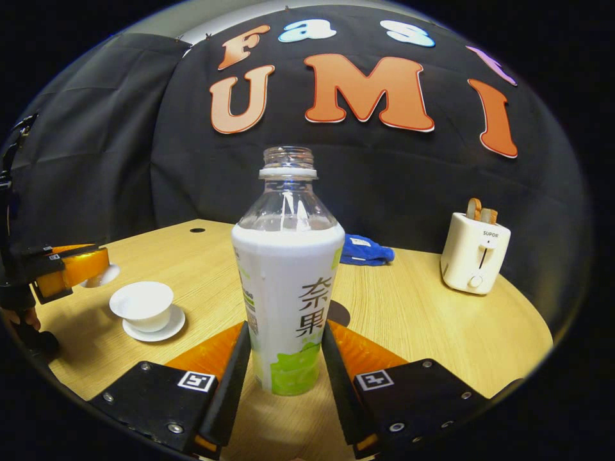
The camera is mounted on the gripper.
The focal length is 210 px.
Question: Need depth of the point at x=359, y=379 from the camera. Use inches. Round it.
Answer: The point at x=359, y=379 sits about 3 in away.

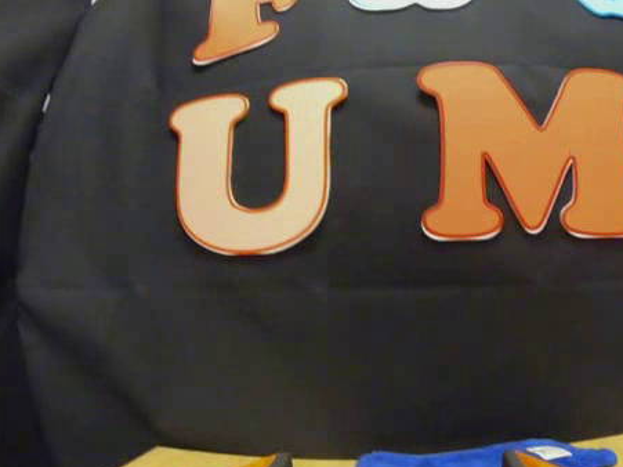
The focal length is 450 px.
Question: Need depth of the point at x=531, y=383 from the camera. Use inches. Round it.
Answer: The point at x=531, y=383 sits about 24 in away.

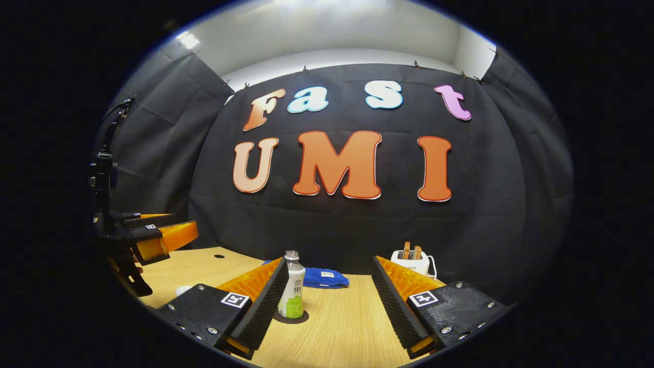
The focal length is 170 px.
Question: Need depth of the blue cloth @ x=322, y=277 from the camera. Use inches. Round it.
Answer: The blue cloth @ x=322, y=277 sits about 19 in away.

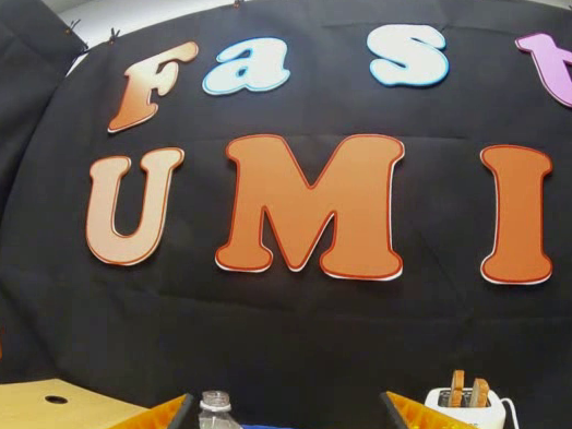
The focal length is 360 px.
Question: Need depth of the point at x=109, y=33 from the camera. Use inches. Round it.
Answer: The point at x=109, y=33 sits about 48 in away.

